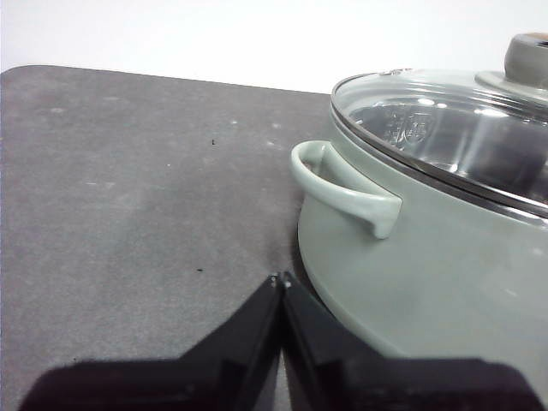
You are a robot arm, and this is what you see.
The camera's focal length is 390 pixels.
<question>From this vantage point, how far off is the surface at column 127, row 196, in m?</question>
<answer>around 0.379 m</answer>
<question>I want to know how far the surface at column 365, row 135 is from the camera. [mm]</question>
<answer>around 223 mm</answer>
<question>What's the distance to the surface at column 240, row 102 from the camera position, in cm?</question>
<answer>around 66.3 cm</answer>
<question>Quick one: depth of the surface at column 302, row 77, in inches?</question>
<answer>around 30.1 in</answer>
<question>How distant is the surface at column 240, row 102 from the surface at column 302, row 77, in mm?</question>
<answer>around 170 mm</answer>
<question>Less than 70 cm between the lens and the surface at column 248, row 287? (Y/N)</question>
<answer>Y</answer>
